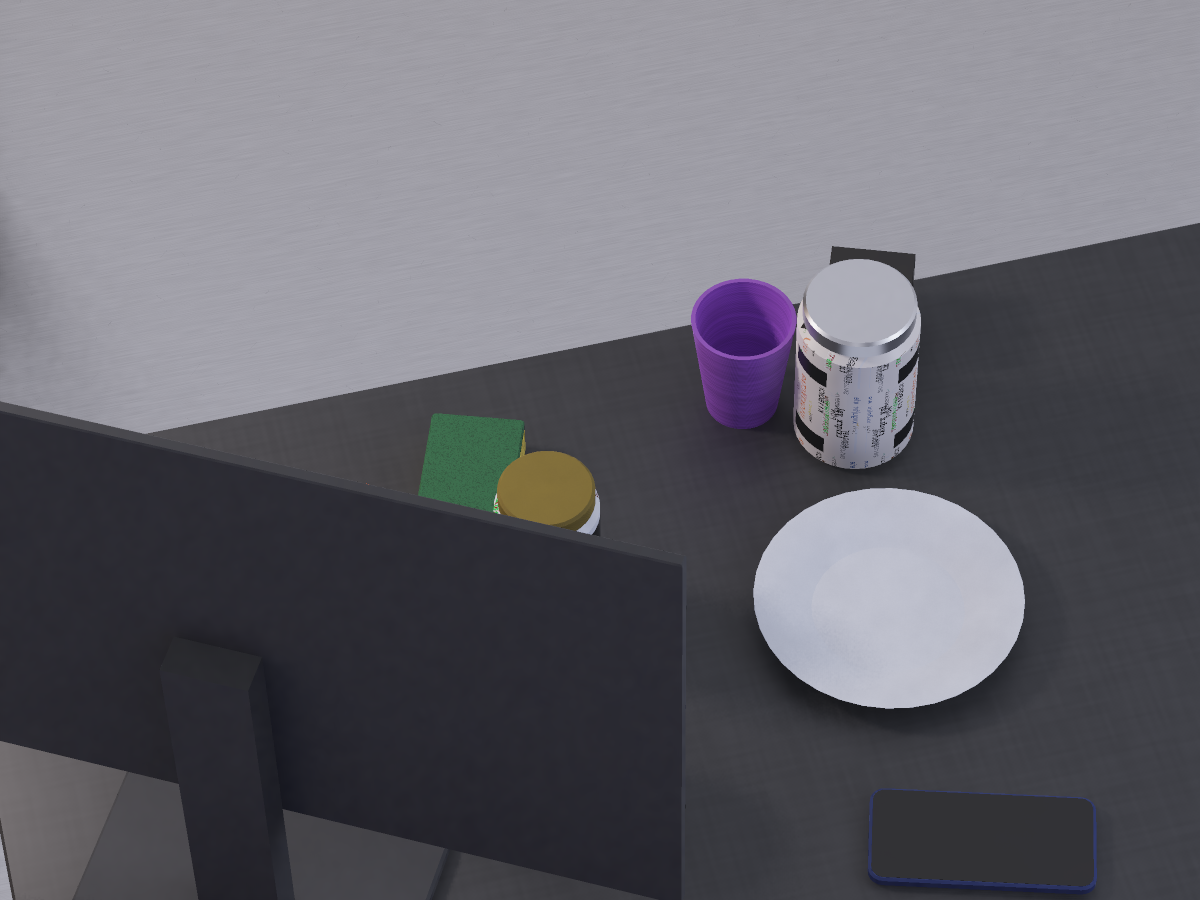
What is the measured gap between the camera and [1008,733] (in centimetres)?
275.1

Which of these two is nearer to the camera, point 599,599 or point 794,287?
point 599,599

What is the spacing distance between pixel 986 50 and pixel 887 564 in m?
1.54

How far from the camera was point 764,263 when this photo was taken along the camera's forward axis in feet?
13.49

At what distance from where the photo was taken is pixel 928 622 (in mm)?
2801

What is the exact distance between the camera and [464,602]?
235.2 centimetres

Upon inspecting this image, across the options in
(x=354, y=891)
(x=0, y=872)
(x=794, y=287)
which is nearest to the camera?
(x=354, y=891)

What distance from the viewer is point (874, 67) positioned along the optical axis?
14.009ft

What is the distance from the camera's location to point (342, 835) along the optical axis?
106.20 inches

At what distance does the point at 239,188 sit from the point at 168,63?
19.0 cm

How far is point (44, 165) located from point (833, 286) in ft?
5.18

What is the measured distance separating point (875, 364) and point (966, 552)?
5.75 inches

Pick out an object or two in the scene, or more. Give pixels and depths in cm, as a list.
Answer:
- plate (889,598): 281.4 cm
- phone (982,841): 269.0 cm

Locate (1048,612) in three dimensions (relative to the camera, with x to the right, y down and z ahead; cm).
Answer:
(30.1, 10.9, 281.0)

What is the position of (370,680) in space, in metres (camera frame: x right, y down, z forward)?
(-0.134, 0.135, 2.444)

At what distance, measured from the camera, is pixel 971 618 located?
110.24 inches

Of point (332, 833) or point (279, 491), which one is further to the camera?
point (332, 833)

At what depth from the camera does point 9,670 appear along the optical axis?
2552 millimetres
